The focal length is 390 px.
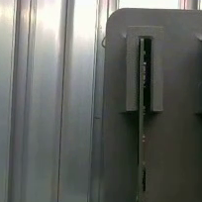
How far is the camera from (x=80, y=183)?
0.621ft

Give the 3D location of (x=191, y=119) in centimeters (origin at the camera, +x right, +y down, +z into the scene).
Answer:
(4.3, 0.9, 18.2)

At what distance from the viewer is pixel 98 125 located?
0.191 metres

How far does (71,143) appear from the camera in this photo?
19.1cm

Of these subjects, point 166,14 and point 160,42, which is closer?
point 160,42

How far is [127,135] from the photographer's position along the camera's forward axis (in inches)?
7.21

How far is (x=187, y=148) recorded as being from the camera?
7.12 inches

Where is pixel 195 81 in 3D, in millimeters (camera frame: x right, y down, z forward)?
(45, -9, 183)

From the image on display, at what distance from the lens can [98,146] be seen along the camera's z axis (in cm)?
19.0

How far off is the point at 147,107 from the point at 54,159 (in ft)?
0.184

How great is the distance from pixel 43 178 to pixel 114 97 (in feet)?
0.171

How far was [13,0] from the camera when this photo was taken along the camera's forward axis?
19.5 centimetres

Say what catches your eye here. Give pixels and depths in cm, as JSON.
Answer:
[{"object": "ram", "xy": [144, 179], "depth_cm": 17.1}]

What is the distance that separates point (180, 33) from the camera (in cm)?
18.6

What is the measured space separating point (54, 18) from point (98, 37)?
24mm

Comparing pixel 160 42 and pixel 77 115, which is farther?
pixel 77 115

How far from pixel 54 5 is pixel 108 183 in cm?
9.0
